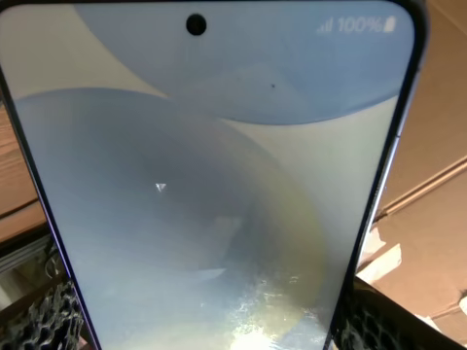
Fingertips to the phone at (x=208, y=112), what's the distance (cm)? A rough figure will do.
6 cm from the fingertips.
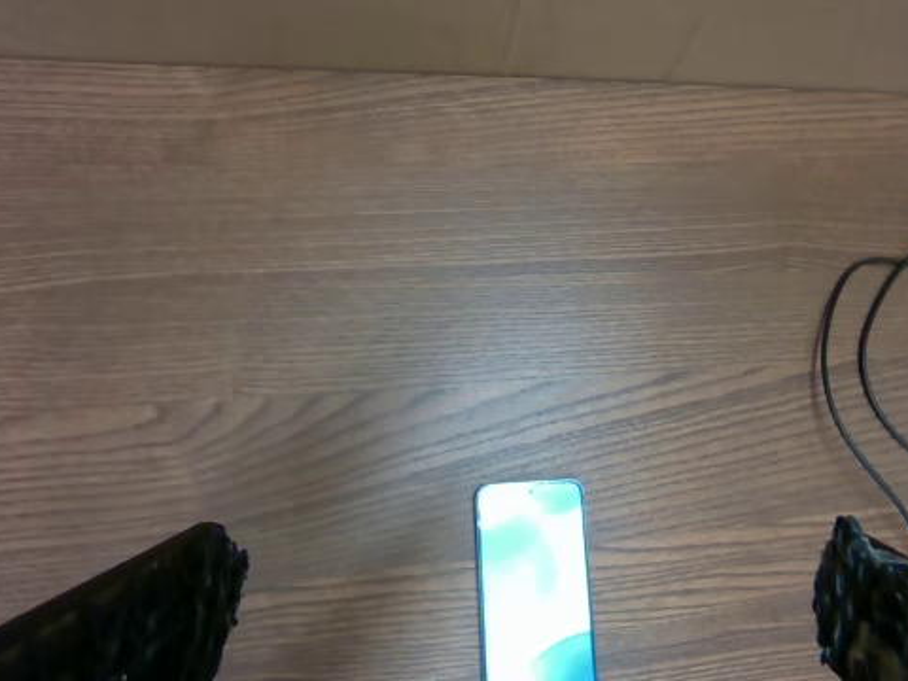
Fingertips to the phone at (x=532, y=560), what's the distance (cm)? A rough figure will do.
35 cm from the fingertips.
